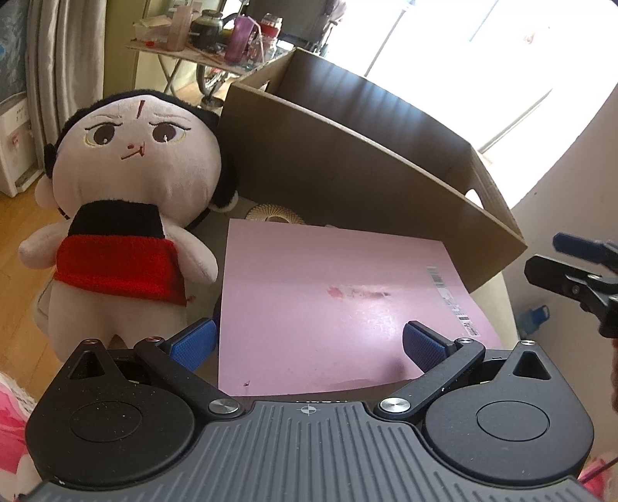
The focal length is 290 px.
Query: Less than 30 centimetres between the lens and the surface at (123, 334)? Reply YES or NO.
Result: YES
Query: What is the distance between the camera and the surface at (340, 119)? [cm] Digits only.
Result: 46.8
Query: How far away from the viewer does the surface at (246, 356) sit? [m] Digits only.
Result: 0.137
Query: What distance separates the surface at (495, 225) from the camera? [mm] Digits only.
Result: 269
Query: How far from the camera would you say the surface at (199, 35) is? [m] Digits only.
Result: 0.690
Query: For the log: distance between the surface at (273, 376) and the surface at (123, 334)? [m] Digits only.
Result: 0.103
